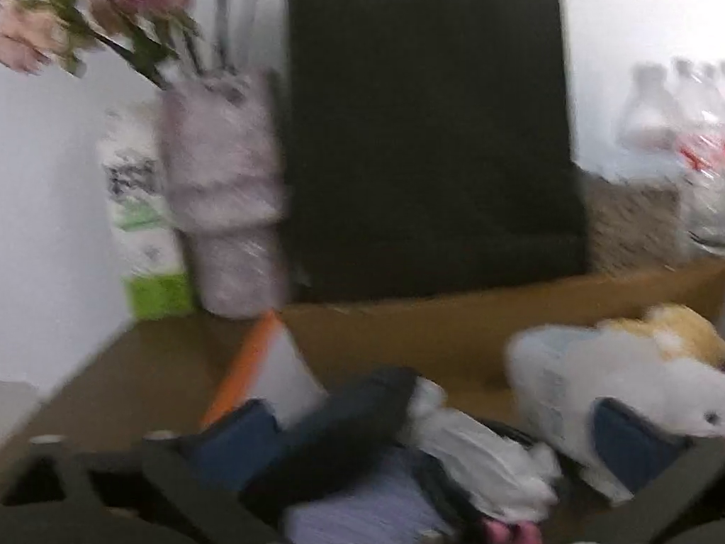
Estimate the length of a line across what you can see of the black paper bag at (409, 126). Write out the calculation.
True span ≈ 25.2 cm
Endpoints: (287, 140), (568, 109)
Apparent span = √((568 − 287)² + (140 − 109)²) = 283 px
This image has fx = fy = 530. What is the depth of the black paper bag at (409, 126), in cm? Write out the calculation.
Distance = focal length × true span / apparent span = 530 × 25.2 / 283 = 47.2 cm
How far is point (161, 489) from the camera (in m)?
0.07
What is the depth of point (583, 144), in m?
0.56
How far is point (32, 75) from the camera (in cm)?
53.7
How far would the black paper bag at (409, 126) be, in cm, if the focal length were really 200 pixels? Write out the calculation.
Distance = focal length × true span / apparent span = 200 × 25.2 / 283 = 17.8 cm
